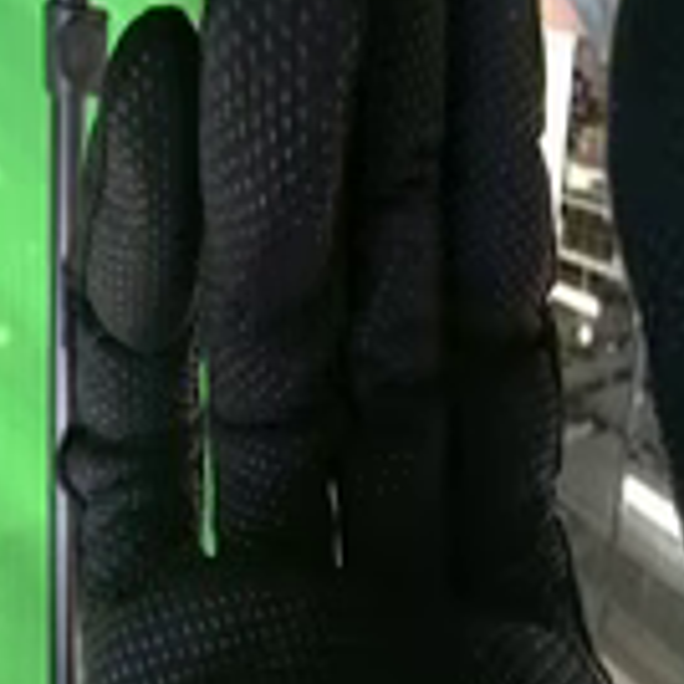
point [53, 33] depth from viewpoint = 0.329 meters
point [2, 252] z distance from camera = 1.008 meters
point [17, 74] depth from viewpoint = 0.974 meters
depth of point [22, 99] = 0.985 meters
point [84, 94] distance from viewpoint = 0.343 meters
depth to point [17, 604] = 1.132 meters
